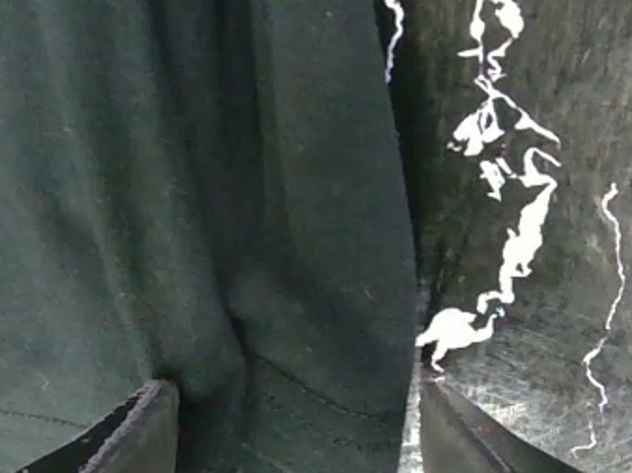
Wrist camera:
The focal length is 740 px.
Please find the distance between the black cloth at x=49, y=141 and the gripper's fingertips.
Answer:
About 2.7in straight-line.
